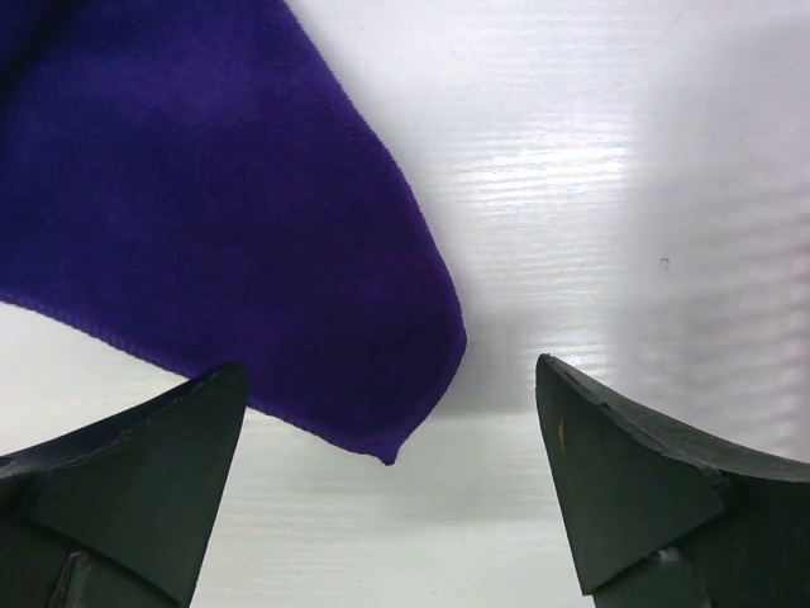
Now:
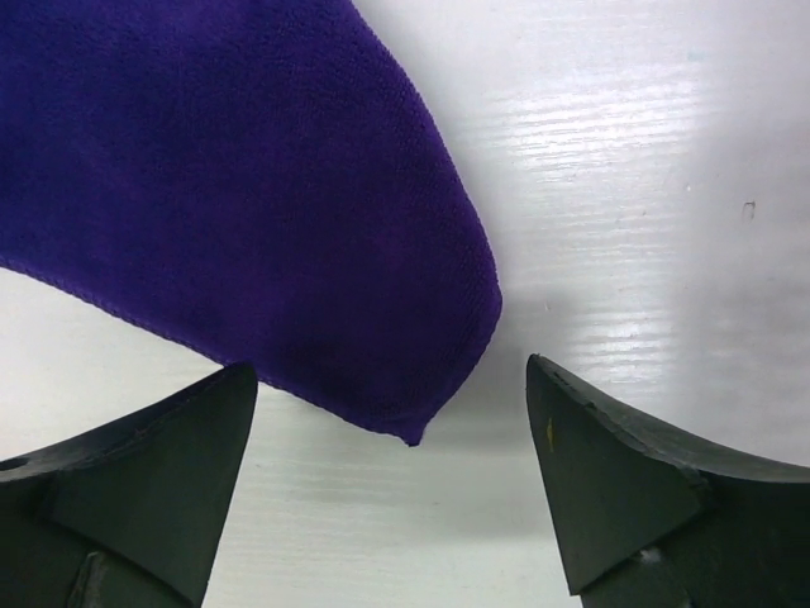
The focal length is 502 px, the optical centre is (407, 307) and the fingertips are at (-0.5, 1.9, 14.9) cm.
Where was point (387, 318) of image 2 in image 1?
[367, 353]
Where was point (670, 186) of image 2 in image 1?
[603, 244]
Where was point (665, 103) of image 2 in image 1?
[597, 178]
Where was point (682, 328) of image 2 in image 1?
[616, 359]
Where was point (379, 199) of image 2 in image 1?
[361, 252]
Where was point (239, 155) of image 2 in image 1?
[246, 212]
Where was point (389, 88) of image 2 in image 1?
[376, 164]
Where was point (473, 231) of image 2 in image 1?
[443, 281]
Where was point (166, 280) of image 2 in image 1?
[170, 317]
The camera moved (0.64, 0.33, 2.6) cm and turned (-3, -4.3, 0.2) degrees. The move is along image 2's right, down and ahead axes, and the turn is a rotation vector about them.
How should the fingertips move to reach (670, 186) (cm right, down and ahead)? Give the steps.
Match in image 1: (603, 244)
Lens distortion: small
Corrected for the turn = (603, 244) rotated by (3, 4.3, -0.2) degrees = (649, 214)
Disparity in y = 214 - 186 = 28 px
Pixels from centre = 214 - 307 = -93 px
Depth = (focal length * move down - pixels from centre * move ahead) / disparity = (502 * 0.33 - (-93) * 2.6) / 28 = (165.66 - (-241.8)) / 28 = 407.46 / 28 = 14.6 cm
Right of the camera = (x - centre x) * depth / focal length = (670 - 407) * 14.6 / 502 = 7.6 cm
Down from the camera = (y - centre y) * depth / focal length = (186 - 307) * 14.6 / 502 = -3.5 cm
Offset = (right, down, depth) - fingertips = (7.6, -3.5, 14.6) - (-0.5, 1.9, 14.9) = (8.1, -5.4, -0.3) cm
Would closing now pinch that exact spot? no
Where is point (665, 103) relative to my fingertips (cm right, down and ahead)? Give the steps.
Match in image 1: (597, 178)
Lens distortion: small
Corrected for the turn = (597, 178) rotated by (3, 4.3, -0.2) degrees = (644, 144)
Disparity in y = 144 - 103 = 41 px
Pixels from centre = 144 - 307 = -163 px
Depth = (focal length * move down - pixels from centre * move ahead) / disparity = (502 * 0.33 - (-163) * 2.6) / 41 = (165.66 - (-423.8)) / 41 = 589.46 / 41 = 14.4 cm
Right of the camera = (x - centre x) * depth / focal length = (665 - 407) * 14.4 / 502 = 7.4 cm
Down from the camera = (y - centre y) * depth / focal length = (103 - 307) * 14.4 / 502 = -5.9 cm
Offset = (right, down, depth) - fingertips = (7.4, -5.9, 14.4) - (-0.5, 1.9, 14.9) = (7.9, -7.8, -0.5) cm
Would closing now pinch that exact spot? no
